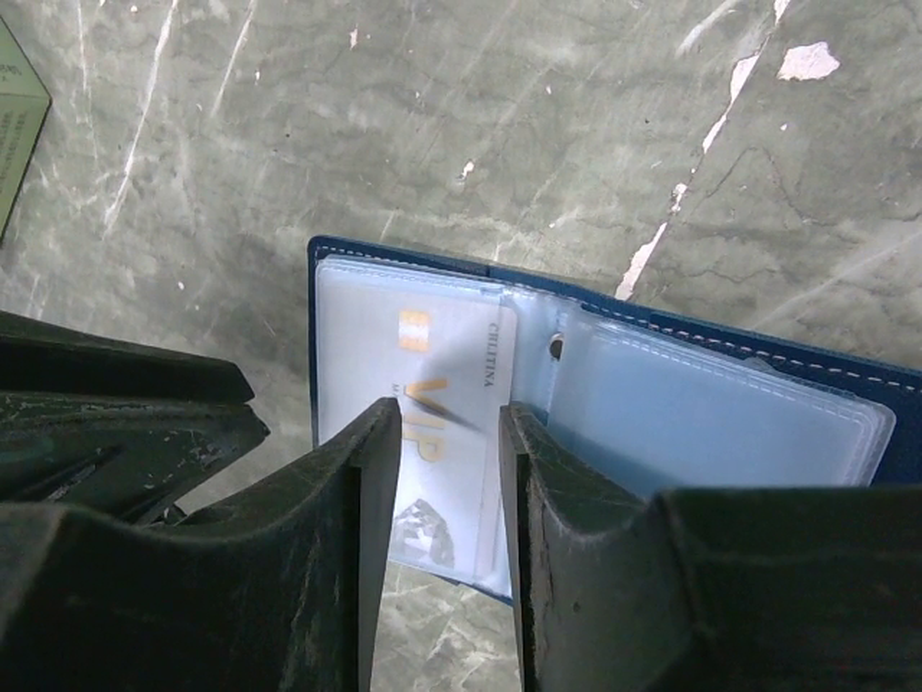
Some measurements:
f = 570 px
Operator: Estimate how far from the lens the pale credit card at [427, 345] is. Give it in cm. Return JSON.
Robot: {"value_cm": 15}
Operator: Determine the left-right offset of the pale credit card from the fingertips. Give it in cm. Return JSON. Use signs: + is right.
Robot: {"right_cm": -1}
